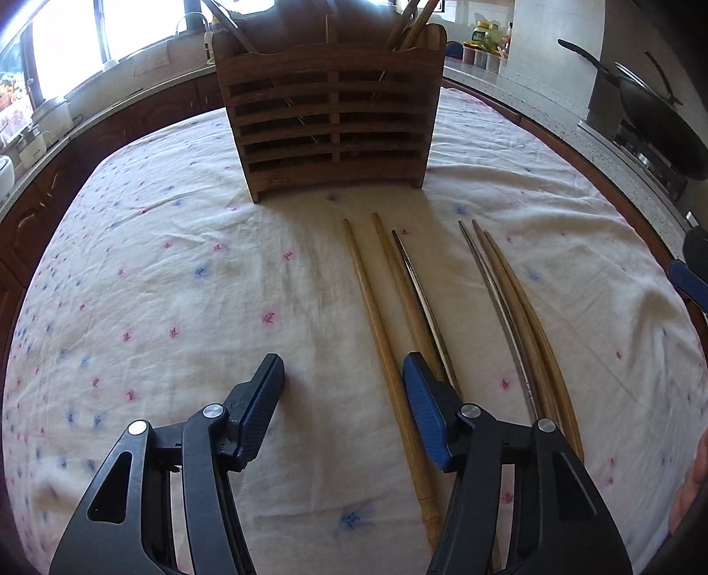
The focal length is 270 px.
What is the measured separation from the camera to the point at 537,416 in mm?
101

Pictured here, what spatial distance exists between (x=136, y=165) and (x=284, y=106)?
297mm

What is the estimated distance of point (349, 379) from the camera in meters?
0.121

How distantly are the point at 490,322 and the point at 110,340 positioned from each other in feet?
0.765

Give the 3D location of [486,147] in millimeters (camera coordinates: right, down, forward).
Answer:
(182, -177, 271)

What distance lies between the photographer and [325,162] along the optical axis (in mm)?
185

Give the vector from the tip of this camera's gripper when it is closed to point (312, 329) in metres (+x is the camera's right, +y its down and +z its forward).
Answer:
(-0.014, -0.015, 0.005)

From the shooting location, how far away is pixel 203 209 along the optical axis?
199mm

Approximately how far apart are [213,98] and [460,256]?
4.076 feet

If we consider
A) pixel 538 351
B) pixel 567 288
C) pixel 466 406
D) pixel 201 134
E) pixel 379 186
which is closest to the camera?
pixel 466 406

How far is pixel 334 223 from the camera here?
182 millimetres

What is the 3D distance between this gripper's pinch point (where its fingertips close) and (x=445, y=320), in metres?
0.060

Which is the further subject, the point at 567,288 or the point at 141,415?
the point at 567,288

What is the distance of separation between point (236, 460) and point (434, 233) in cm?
17.2

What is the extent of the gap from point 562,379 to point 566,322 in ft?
0.144

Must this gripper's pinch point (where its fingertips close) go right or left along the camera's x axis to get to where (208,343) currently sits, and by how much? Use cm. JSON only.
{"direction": "left", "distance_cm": 6.9}

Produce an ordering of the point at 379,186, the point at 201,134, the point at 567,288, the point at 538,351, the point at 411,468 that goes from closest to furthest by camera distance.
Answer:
the point at 411,468 → the point at 538,351 → the point at 567,288 → the point at 379,186 → the point at 201,134

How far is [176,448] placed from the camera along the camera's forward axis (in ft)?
0.199

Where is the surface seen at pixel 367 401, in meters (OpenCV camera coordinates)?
(0.012, 0.050, 0.115)

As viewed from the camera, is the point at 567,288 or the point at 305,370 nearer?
the point at 305,370

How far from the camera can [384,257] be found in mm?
164

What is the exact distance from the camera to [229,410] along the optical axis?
0.078 metres

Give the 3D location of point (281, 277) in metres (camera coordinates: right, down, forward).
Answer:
(-0.034, -0.008, 0.156)

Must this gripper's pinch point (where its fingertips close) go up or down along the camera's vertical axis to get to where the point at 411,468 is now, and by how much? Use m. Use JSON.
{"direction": "down", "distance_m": 0.040}

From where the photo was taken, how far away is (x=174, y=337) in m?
0.132

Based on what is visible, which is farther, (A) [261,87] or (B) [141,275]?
(B) [141,275]

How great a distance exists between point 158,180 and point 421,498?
0.354m
